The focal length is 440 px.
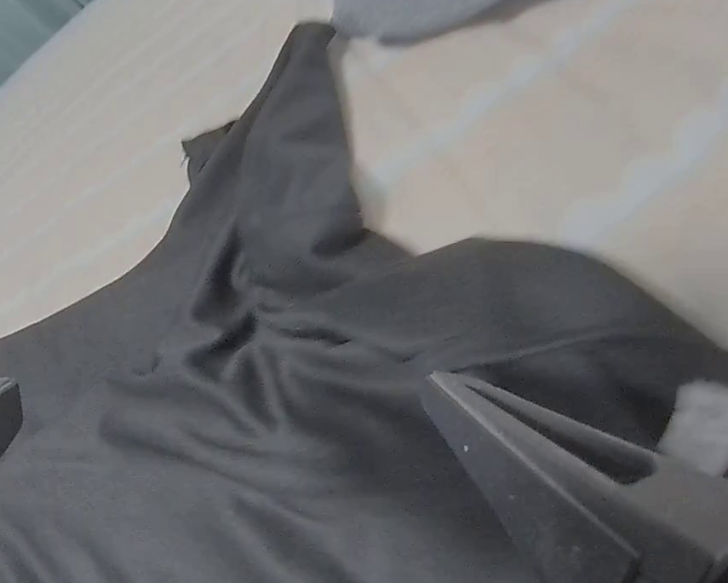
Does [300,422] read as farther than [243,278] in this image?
No

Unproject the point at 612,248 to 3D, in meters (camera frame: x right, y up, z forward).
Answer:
(0.088, 0.011, 0.156)

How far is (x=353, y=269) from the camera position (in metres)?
0.183

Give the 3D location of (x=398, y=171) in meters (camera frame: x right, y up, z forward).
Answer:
(0.018, 0.054, 0.205)

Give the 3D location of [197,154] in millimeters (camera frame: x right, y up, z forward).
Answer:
(-102, 83, 253)

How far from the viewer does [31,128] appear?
1.744 feet

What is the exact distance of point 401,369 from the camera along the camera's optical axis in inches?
6.44

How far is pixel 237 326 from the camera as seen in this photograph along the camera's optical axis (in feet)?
0.650

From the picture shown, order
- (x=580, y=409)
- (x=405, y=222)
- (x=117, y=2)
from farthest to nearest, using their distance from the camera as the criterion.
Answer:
(x=117, y=2) > (x=405, y=222) > (x=580, y=409)

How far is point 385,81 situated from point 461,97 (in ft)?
0.160

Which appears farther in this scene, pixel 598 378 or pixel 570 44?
pixel 570 44

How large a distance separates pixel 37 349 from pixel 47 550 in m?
0.137

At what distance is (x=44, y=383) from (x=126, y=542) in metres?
0.128

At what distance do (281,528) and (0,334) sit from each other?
31.6 cm

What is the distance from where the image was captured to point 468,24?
221 mm

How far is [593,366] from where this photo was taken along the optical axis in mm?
137

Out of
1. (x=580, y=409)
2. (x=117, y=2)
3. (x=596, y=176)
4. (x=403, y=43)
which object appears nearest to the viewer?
(x=580, y=409)

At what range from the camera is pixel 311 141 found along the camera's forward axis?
21.2cm

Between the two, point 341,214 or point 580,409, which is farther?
point 341,214

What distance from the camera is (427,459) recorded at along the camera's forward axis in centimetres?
15.0

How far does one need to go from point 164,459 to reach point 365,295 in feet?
0.375

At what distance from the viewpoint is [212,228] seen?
0.224 m

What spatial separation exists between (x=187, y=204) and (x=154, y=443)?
0.129 meters
